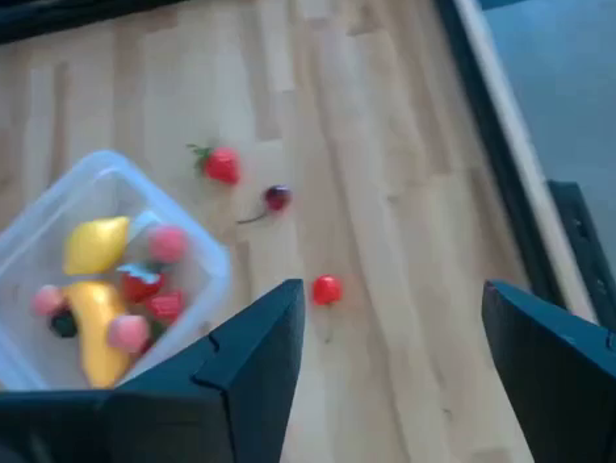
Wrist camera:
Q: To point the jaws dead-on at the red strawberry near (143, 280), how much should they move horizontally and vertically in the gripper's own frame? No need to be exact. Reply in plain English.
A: In the end effector's frame, pointing the fingers straight at the red strawberry near (143, 280) calls for a shift of 19 centimetres to the left and 11 centimetres down.
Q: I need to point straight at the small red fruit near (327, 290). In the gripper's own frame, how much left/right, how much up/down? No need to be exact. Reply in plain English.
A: Move the gripper 4 centimetres to the left and 12 centimetres down.
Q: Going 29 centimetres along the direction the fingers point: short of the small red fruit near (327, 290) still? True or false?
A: False.
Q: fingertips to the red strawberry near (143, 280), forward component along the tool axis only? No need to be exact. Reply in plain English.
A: 22 centimetres in the pointing direction.
